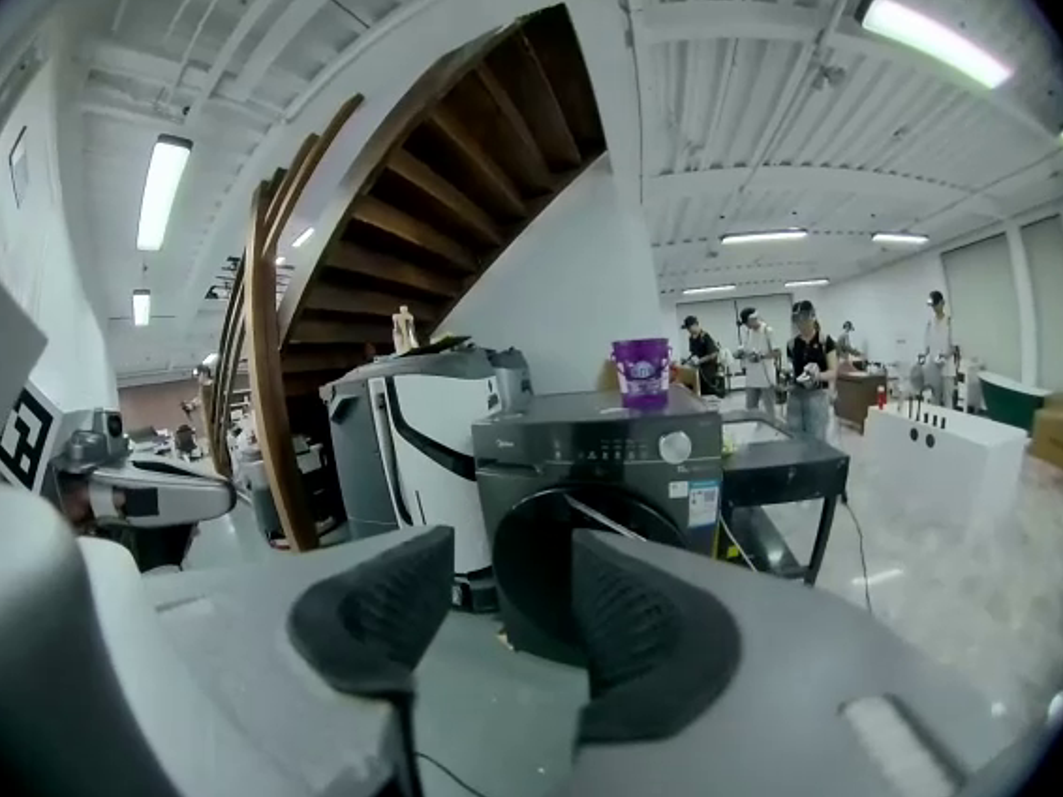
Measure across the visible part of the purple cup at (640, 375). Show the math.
Real size ≈ 13.1 cm
Endpoints: (618, 375), (667, 375)
Size in the image = 667 - 618 = 49 px
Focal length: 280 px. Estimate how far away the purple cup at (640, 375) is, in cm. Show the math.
Distance from the camera = focal length * real size / size in the image = 280 * 13.1 / 49 = 74.9 cm
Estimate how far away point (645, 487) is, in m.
0.55
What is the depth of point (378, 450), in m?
0.97
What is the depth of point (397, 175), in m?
1.05
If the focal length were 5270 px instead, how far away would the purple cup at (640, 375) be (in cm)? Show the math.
Distance from the camera = focal length * real size / size in the image = 5270 * 13.1 / 49 = 1408.9 cm
